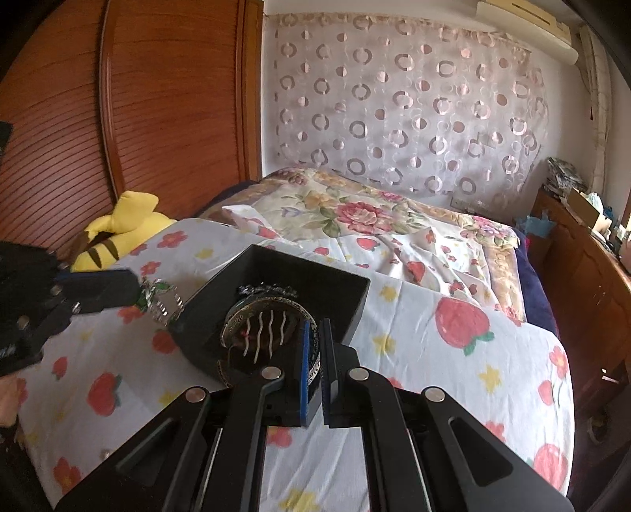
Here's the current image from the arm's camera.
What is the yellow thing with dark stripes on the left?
It looks like a yellow plush toy with dark stripes.
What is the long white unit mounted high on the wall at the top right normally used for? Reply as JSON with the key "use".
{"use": "cooling the air in a room"}
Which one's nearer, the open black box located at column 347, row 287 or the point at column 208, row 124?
Going with the open black box located at column 347, row 287.
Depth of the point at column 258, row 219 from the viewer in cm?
Its depth is about 87.6 centimetres.
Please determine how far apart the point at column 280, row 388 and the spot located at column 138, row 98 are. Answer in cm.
It comes to 95.5 centimetres.
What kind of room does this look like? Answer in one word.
Bedroom
